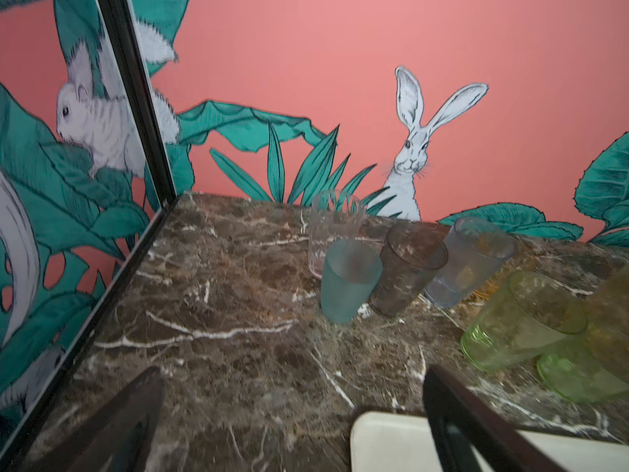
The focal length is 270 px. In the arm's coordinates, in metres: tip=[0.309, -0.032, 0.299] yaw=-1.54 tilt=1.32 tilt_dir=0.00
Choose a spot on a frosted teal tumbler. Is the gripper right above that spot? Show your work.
Frosted teal tumbler: pixel (352, 271)
Going straight down, the gripper lands: below the picture
Offset right in the picture ≈ 0.102 m
Offset up in the picture ≈ 0.197 m
Picture right, in the arm's axes = (cos(yaw), sin(yaw)) = (cos(-1.54), sin(-1.54)) = (0.031, -1.000)
Picture up, in the arm's axes = (-sin(yaw), cos(yaw)) = (1.000, 0.031)
Move = offset right × picture right + offset up × picture up = 0.102 × (0.031, -1.000) + 0.197 × (1.000, 0.031) = (0.200, -0.096) m
New position = tip + move = (0.309, -0.032) + (0.200, -0.096) = (0.509, -0.128) m
Distance to move = √(0.200² + (-0.096)²) = 0.222 m
Lined up (within 0.02 m)? 0.222 ≥ 0.02, so no
